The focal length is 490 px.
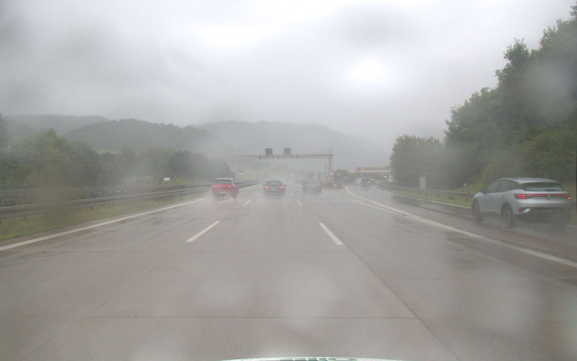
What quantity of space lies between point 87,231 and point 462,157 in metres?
41.6

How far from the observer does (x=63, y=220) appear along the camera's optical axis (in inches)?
639

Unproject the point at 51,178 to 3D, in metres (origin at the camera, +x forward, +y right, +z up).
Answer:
(78.39, -39.12, -0.09)

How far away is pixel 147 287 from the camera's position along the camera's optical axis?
726 cm

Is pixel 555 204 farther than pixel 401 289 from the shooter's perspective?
Yes

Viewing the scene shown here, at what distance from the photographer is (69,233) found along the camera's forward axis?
14.1 m

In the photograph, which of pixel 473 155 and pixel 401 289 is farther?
pixel 473 155

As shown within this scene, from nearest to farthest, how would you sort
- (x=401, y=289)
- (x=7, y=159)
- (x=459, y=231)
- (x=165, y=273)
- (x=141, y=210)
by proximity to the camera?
(x=401, y=289)
(x=165, y=273)
(x=459, y=231)
(x=141, y=210)
(x=7, y=159)

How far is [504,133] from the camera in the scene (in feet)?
133

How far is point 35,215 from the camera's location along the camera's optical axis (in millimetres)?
14828

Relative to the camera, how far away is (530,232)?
14.4 metres

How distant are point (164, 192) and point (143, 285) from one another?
24.6m

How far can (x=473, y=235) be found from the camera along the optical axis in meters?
14.2

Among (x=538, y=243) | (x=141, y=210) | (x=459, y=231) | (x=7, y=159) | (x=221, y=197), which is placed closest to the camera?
(x=538, y=243)

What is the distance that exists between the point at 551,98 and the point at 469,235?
2682cm

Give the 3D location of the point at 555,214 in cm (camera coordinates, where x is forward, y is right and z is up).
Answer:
(1393, 752, -100)

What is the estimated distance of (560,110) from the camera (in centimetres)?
3439

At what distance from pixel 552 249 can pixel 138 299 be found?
9296 mm

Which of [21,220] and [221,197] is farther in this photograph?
[221,197]

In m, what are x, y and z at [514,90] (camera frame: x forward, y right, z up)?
(42.75, 19.49, 7.30)

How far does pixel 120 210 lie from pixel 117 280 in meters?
14.8

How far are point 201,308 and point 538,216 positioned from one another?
11558 mm

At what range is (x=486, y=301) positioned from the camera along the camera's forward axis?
6.31m
